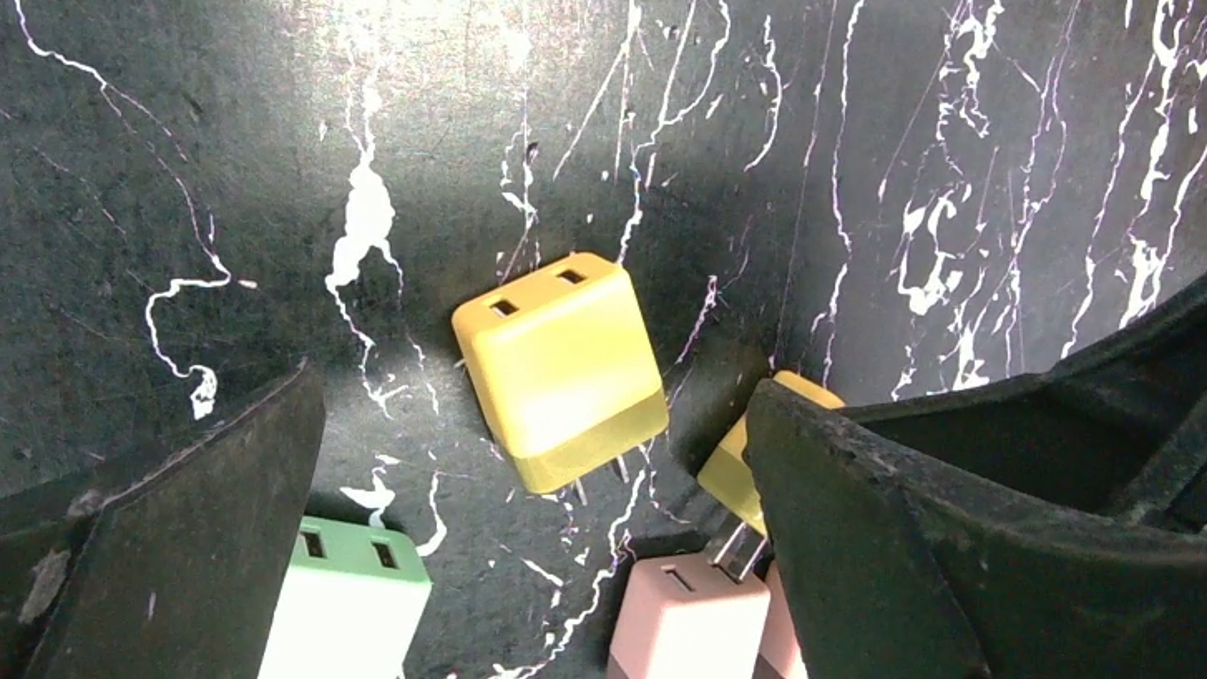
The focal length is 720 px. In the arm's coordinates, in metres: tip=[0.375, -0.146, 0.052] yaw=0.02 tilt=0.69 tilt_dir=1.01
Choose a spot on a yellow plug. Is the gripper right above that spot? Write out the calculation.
Yellow plug: at (555, 342)
Spot straight below the gripper: (510, 366)
Gap right in the picture ≈ 0.011 m
Gap up in the picture ≈ 0.004 m
Picture right, in the arm's axes = (cos(yaw), sin(yaw)) = (cos(0.02), sin(0.02)) = (1.000, 0.020)
Picture up, in the arm's axes = (-sin(yaw), cos(yaw)) = (-0.020, 1.000)
Move = gap right × picture right + gap up × picture up = 0.011 × (1.000, 0.020) + 0.004 × (-0.020, 1.000) = (0.011, 0.004) m
Target = tip + move = (0.375, -0.146) + (0.011, 0.004) = (0.386, -0.142) m
Distance to move = √(0.011² + 0.004²) = 0.012 m
Lined up (within 0.02 m)? 0.012 < 0.02, so yes
